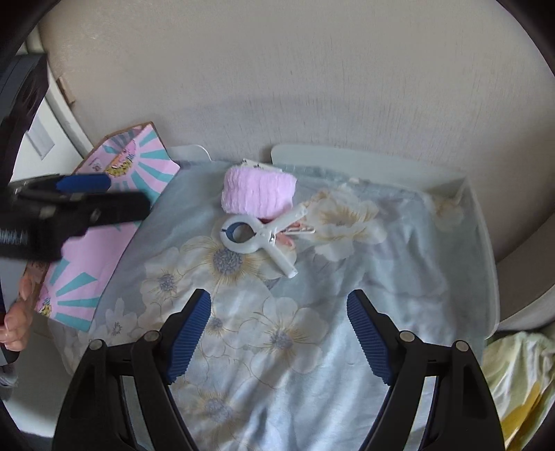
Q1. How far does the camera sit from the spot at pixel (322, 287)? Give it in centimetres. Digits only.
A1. 18.9

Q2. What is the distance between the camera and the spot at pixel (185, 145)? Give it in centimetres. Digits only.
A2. 29.5

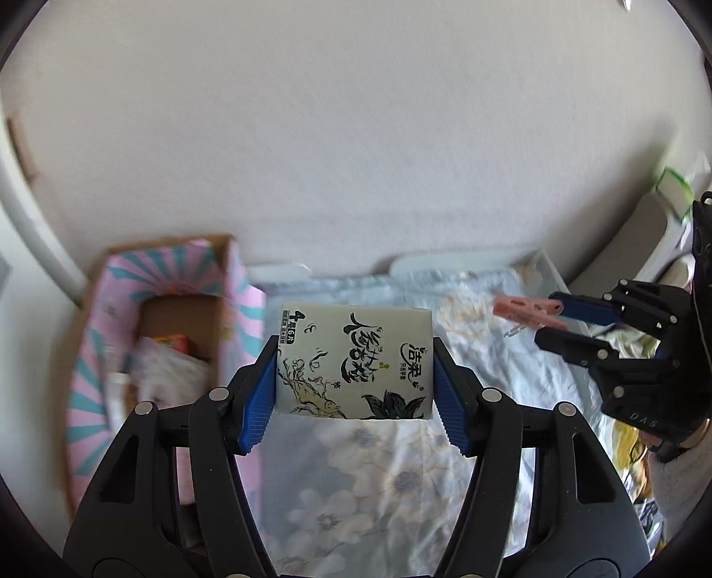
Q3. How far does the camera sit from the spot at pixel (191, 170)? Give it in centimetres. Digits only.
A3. 18.6

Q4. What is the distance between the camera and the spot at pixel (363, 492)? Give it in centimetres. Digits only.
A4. 20.4

